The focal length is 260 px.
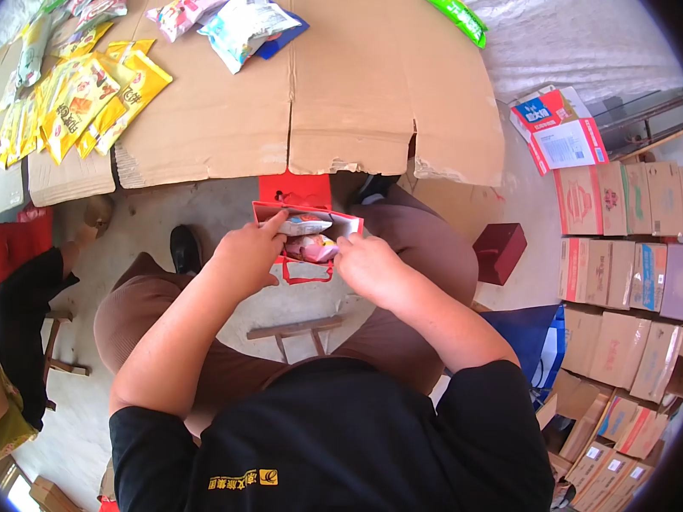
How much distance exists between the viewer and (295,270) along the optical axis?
836 mm

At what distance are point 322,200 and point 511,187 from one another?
1113mm

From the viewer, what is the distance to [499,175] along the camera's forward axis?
0.54 m

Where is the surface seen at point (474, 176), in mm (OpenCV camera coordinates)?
(297, -172, 509)

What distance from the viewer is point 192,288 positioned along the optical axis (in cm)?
27.7

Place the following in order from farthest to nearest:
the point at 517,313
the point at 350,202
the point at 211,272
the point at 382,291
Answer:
the point at 350,202, the point at 517,313, the point at 382,291, the point at 211,272

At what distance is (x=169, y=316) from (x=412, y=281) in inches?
12.14

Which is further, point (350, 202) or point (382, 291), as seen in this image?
point (350, 202)

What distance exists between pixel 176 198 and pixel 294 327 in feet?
1.86

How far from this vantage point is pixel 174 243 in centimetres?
68.2

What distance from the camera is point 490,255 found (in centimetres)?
89.9

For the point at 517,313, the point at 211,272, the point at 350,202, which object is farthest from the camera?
the point at 350,202

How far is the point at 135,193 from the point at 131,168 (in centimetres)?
50.6

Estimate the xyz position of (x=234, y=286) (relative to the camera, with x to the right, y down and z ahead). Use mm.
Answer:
(-128, 38, 295)

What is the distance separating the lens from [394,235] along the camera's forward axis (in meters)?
0.55

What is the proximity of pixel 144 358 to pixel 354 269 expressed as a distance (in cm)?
30.6

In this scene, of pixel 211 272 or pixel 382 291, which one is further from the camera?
pixel 382 291

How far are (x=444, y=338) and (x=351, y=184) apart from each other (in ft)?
2.03

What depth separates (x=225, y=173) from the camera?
352 mm

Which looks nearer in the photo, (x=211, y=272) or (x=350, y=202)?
(x=211, y=272)

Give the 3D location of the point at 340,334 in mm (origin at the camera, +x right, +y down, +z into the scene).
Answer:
(-2, 272, 890)

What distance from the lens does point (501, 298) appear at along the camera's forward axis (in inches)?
46.05

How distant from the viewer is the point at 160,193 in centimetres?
66.7
